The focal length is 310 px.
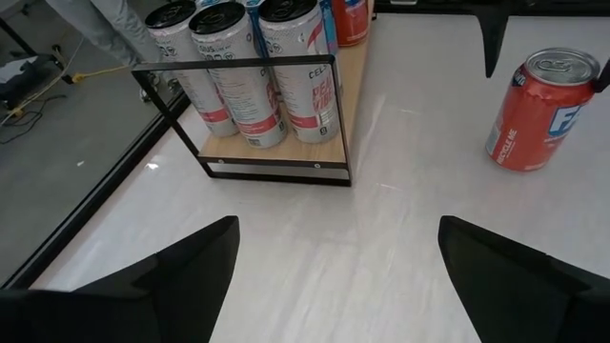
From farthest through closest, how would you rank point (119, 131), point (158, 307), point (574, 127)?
point (119, 131), point (574, 127), point (158, 307)

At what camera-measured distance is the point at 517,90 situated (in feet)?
0.943

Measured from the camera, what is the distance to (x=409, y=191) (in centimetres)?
36.1

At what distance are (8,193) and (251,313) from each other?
7.982 ft

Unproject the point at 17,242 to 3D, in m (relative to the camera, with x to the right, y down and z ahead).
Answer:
(-1.581, 0.370, 1.667)

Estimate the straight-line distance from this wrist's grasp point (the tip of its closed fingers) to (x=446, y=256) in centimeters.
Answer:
3.7

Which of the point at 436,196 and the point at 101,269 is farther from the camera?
the point at 101,269

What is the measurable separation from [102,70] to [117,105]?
0.679 meters

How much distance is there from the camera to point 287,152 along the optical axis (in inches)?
14.58

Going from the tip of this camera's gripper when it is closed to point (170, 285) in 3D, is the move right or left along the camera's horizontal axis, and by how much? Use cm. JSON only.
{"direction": "left", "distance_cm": 3.9}

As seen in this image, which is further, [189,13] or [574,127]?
[574,127]

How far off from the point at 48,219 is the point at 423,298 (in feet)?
6.981

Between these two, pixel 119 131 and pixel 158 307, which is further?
pixel 119 131

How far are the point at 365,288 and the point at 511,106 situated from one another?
231 mm

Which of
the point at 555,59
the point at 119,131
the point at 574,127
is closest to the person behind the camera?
the point at 555,59

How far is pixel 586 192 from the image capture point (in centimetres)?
31.9

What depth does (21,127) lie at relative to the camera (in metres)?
2.375

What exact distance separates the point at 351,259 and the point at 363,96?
0.843 ft

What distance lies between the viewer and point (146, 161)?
48.3 cm

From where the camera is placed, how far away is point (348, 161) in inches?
13.59

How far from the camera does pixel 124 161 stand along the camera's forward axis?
47.2 cm

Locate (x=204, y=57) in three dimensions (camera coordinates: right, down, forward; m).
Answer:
(-0.096, -0.109, 0.286)

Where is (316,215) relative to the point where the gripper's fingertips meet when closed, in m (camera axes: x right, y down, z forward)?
(0.001, 0.030, 0.257)

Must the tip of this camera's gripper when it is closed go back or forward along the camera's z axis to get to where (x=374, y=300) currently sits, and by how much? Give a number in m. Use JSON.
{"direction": "forward", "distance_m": 0.188}

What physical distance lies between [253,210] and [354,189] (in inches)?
5.07

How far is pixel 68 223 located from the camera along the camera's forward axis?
0.415m

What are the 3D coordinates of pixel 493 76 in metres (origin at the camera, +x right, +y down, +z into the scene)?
(0.269, -0.142, 0.444)
